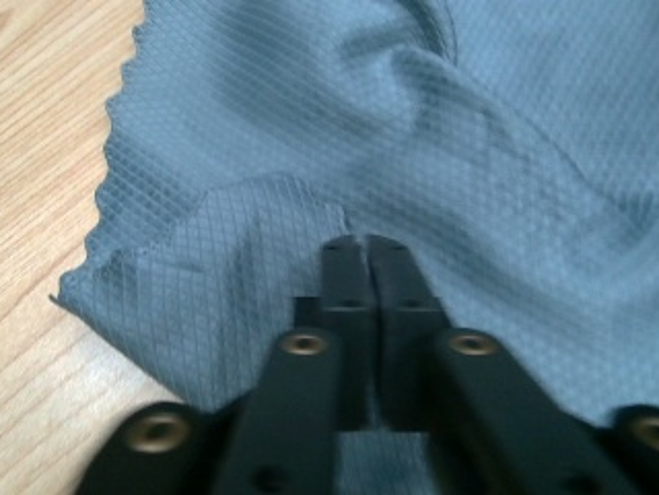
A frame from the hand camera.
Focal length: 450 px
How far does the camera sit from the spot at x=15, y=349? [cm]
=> 11.8 cm
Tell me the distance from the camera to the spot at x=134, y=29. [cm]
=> 14.6 cm
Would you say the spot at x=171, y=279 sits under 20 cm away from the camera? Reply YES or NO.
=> YES
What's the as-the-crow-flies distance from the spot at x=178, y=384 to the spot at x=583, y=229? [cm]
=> 9.3 cm
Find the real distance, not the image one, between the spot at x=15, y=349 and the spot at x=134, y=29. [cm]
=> 10.6 cm
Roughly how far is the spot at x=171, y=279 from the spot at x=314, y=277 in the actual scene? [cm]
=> 3.1 cm
